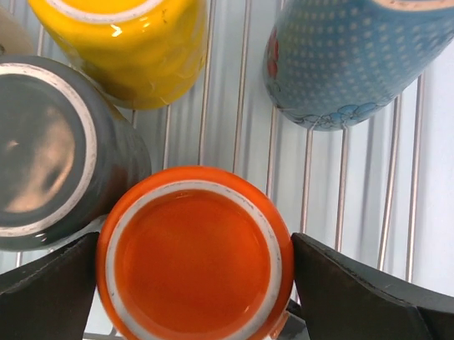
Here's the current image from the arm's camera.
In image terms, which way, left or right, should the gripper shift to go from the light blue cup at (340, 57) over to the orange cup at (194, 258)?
left
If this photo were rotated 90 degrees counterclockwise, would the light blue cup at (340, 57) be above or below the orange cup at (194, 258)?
above
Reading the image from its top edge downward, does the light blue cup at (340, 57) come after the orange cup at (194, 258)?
no
